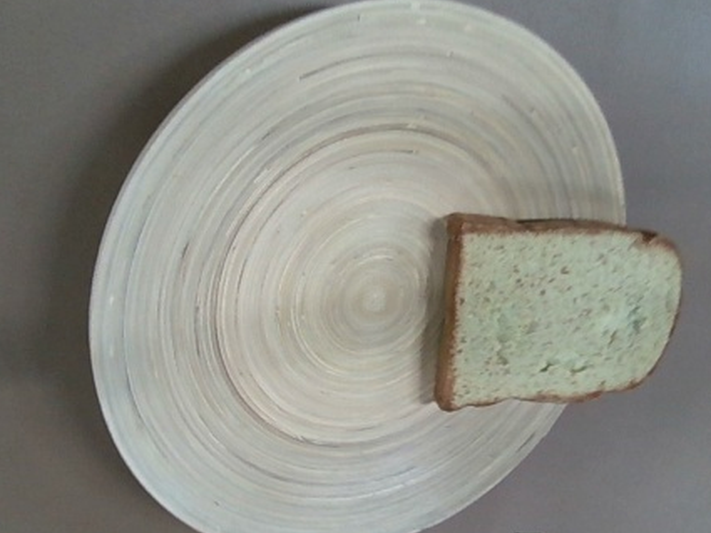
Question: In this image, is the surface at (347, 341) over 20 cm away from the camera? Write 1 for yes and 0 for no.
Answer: 1

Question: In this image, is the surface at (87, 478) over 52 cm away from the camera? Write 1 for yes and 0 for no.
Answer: 0

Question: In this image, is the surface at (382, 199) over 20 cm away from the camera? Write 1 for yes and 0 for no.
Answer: 1

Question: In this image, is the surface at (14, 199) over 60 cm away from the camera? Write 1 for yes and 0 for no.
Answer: 0

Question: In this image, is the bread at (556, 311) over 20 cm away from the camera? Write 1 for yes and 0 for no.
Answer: 1

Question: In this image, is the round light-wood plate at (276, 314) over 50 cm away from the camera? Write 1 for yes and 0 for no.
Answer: 0

